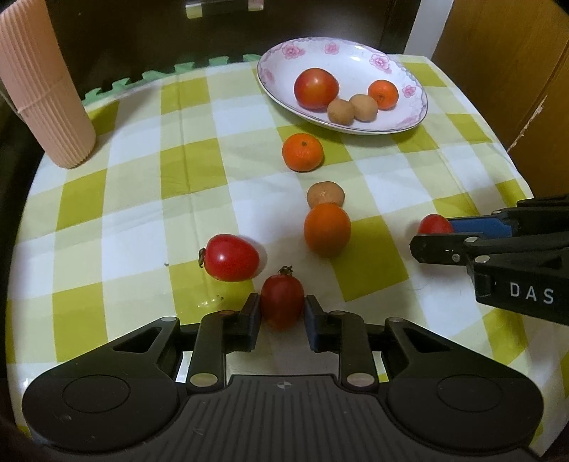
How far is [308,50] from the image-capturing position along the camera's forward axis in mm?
271

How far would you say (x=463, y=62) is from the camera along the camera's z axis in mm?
564

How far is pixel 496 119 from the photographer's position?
531mm

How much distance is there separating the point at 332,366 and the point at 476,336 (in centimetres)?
12.8

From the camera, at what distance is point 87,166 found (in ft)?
0.685

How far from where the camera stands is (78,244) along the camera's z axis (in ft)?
0.573

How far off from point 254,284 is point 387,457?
0.488 feet

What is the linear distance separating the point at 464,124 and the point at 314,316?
0.331m

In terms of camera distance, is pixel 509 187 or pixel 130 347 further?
pixel 509 187

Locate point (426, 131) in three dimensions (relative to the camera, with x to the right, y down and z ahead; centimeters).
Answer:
(16.4, -12.4, 25.6)

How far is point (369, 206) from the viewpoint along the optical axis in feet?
0.688

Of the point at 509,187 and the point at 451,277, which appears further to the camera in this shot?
the point at 509,187

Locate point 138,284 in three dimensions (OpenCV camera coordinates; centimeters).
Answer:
(-10.4, 3.2, 16.8)

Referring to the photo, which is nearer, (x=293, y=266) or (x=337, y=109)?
(x=293, y=266)

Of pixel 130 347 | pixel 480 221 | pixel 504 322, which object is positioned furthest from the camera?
pixel 504 322

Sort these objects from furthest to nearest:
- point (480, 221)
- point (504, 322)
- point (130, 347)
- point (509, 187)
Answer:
point (509, 187)
point (504, 322)
point (480, 221)
point (130, 347)

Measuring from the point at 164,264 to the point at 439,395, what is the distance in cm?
18.0

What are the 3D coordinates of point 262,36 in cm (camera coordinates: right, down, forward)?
(-2.8, -27.0, 27.6)

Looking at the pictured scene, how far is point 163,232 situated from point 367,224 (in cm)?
15.8

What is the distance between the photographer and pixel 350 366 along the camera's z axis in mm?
66

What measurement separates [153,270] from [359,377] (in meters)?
0.161

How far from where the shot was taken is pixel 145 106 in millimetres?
247

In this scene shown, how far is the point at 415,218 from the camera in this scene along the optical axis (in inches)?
8.18
